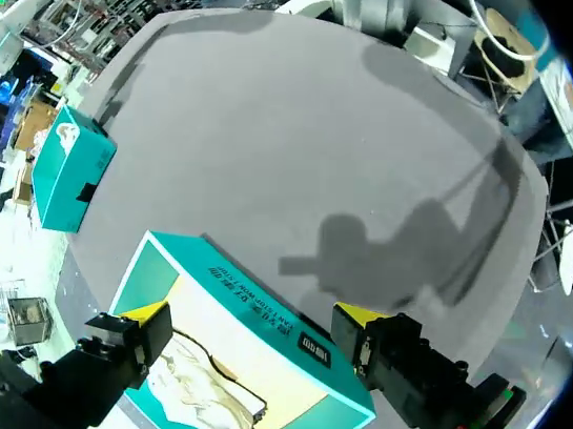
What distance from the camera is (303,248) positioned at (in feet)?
1.153

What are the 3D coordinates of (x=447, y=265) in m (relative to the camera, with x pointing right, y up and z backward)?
(0.283, -0.082, -0.306)

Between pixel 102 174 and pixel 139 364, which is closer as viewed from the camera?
pixel 139 364

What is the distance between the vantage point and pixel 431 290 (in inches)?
11.98

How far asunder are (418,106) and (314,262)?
372mm

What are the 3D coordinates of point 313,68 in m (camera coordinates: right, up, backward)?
(0.067, 0.313, -0.404)

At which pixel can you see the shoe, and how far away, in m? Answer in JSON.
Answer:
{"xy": [200, 395], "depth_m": 0.241}

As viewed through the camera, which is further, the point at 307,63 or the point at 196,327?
the point at 307,63

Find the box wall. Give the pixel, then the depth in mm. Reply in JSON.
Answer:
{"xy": [248, 311], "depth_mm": 244}

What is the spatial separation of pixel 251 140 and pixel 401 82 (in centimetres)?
34.6

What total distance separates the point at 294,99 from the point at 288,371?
0.502 m

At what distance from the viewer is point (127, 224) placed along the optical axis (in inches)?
16.51

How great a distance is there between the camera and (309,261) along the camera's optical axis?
0.347 meters

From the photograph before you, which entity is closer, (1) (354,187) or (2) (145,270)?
(2) (145,270)

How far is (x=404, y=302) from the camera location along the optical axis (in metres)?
0.310

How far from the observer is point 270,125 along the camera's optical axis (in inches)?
15.60

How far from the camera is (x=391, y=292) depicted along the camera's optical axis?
31.7 cm

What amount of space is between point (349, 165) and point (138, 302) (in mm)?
423

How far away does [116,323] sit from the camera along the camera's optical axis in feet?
0.191
